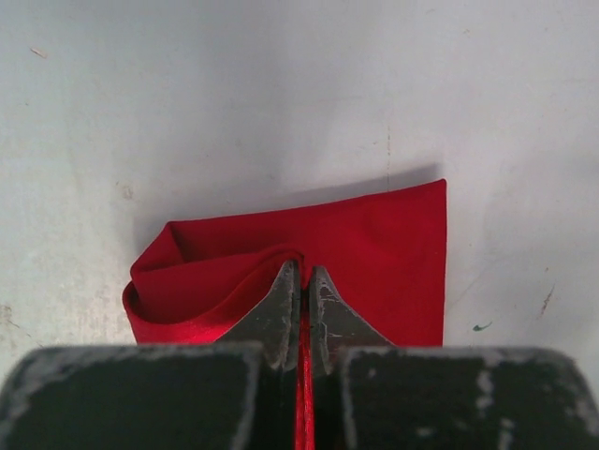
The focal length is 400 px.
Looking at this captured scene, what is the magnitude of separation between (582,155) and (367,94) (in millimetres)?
127

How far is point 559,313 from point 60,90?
0.28 meters

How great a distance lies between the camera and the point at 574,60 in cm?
18.2

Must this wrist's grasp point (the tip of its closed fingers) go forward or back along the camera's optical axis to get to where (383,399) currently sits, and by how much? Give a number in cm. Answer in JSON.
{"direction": "back", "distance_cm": 11.8}

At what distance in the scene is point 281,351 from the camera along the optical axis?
73 mm

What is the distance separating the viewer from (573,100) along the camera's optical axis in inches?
7.50

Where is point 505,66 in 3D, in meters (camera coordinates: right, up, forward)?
(0.092, 0.071, 0.175)

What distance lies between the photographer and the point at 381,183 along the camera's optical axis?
18.2 cm

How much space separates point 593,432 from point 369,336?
0.176 ft

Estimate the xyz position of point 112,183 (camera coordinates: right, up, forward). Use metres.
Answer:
(-0.071, 0.016, 0.155)

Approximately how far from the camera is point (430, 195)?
0.19 m

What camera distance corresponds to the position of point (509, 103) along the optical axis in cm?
18.3

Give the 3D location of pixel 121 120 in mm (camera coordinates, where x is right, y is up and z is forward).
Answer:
(-65, 38, 148)

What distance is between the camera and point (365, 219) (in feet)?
0.59

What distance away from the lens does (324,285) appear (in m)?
0.12

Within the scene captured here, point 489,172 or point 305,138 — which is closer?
point 305,138

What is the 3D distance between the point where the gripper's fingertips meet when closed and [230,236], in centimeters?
4.0

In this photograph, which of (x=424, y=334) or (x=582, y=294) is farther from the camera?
(x=582, y=294)

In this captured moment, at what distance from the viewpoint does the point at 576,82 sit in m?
0.19

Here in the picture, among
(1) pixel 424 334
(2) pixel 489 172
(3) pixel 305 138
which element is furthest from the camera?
(1) pixel 424 334

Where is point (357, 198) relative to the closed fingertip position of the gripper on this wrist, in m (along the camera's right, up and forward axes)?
(0.023, 0.030, 0.031)

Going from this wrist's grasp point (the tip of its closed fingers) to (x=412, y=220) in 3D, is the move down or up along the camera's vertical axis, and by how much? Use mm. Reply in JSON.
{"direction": "up", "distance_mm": 20}

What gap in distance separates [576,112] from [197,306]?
0.658 ft

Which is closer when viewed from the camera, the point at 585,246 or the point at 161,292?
the point at 161,292

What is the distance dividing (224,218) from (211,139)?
0.03m

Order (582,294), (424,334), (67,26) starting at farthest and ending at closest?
1. (582,294)
2. (424,334)
3. (67,26)

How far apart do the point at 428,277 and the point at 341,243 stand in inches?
2.13
